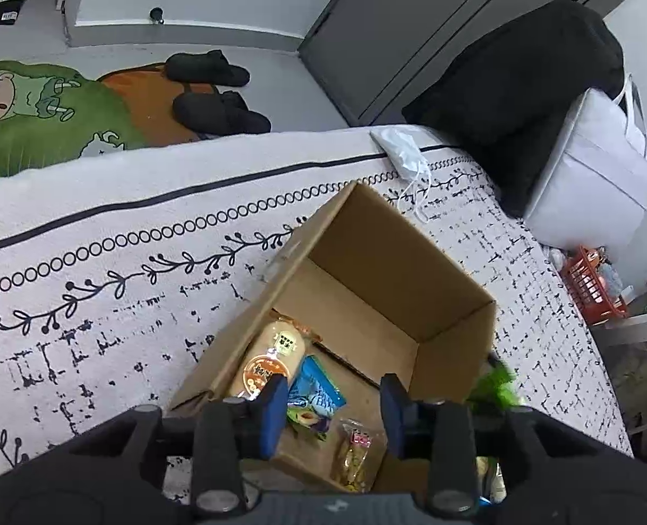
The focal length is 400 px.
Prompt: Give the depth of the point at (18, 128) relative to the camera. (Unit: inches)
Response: about 27 inches

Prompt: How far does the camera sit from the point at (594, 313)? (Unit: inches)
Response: about 22 inches

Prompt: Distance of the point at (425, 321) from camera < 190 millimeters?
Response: nope

